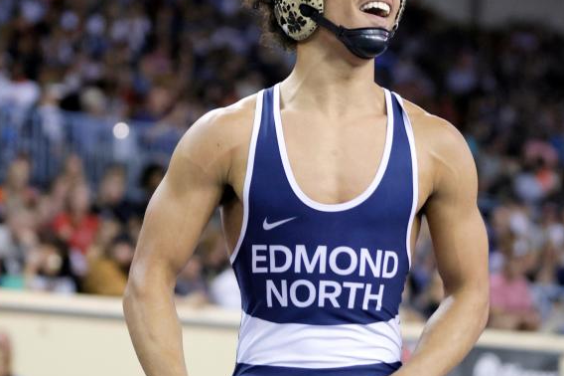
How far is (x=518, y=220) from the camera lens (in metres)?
16.5

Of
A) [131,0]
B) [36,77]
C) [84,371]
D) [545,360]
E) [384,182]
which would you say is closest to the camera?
[384,182]

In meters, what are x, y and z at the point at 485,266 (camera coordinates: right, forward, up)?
(0.56, 4.10, -0.22)

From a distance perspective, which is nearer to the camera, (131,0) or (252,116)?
(252,116)

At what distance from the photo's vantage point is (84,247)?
482 inches

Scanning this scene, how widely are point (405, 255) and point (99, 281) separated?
7.79 metres

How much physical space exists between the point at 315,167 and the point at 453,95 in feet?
60.5

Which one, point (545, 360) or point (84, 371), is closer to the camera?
point (84, 371)

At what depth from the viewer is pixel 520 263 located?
14692mm

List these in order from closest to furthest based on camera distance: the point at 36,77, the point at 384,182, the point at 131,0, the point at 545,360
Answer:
the point at 384,182 → the point at 545,360 → the point at 36,77 → the point at 131,0

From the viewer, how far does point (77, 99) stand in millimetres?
14948

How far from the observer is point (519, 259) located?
14879 mm

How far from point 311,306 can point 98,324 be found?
7.52 metres

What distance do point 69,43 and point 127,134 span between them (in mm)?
2942

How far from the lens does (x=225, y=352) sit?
462 inches

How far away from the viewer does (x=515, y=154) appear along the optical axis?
20.2 meters

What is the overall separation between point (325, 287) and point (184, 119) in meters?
11.8

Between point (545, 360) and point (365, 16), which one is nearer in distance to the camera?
point (365, 16)

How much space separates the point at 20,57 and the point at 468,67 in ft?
31.0

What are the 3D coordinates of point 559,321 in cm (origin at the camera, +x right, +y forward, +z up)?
(279, 1487, -134)

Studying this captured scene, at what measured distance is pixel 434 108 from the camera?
69.4 ft

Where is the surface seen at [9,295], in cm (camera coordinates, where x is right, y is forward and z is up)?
(-197, 1073, -78)

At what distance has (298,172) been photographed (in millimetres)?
3959
